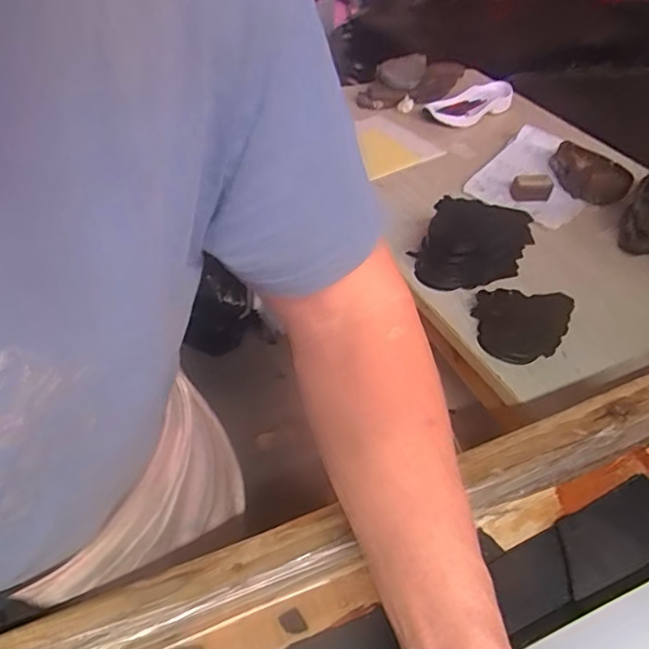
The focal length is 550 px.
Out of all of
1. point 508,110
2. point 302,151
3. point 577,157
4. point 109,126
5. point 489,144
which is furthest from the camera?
point 508,110

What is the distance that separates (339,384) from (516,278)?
60.7 centimetres

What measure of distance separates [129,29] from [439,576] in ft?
0.856

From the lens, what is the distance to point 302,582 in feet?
1.099

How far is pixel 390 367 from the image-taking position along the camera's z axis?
0.312 meters

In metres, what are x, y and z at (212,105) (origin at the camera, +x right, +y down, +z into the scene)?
(-0.046, -0.091, 0.226)

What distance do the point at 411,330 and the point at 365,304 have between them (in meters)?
0.032

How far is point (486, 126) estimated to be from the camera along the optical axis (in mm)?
1214

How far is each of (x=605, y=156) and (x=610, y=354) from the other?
1.717 feet

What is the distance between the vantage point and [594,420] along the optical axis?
1.333 feet

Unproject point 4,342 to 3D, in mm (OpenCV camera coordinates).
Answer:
(-115, 6, 196)

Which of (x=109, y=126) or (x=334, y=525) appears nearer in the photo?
(x=109, y=126)

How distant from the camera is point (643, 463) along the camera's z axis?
40.9cm

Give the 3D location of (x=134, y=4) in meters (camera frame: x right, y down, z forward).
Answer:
(-0.066, -0.111, 0.189)

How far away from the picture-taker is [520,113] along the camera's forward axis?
1.297 meters

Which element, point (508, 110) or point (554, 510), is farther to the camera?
point (508, 110)

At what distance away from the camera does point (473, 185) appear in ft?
3.439

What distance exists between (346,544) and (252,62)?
10.56 inches

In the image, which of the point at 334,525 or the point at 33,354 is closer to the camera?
the point at 33,354

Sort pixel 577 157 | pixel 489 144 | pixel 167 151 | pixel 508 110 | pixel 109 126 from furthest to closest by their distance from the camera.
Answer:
pixel 508 110
pixel 489 144
pixel 577 157
pixel 167 151
pixel 109 126

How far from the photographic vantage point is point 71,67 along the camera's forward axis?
181mm

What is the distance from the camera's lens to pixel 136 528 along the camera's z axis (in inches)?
14.81

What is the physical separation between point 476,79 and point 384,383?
127.5 centimetres
